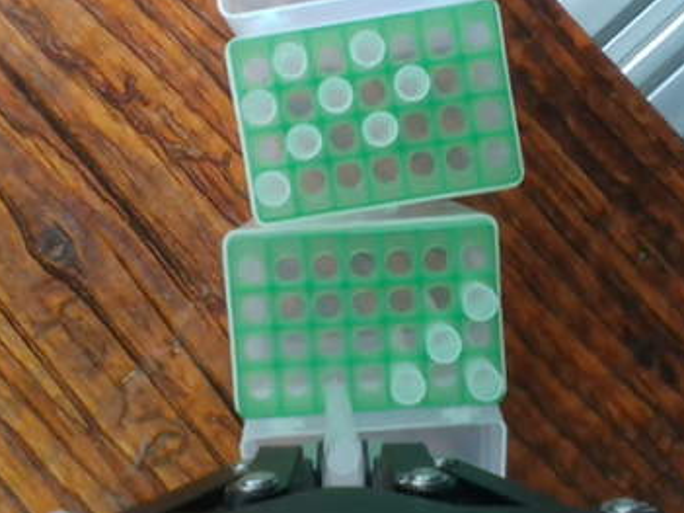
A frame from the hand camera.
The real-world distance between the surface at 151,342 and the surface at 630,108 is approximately 32.1 cm.
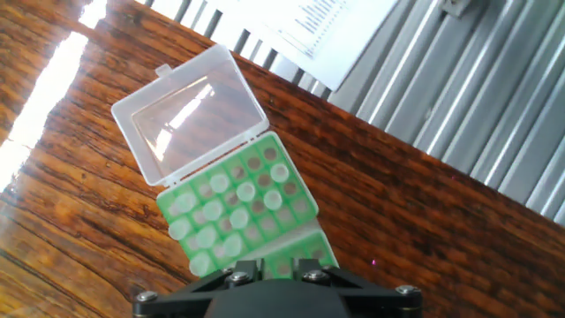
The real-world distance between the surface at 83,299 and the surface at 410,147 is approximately 44.8 cm.
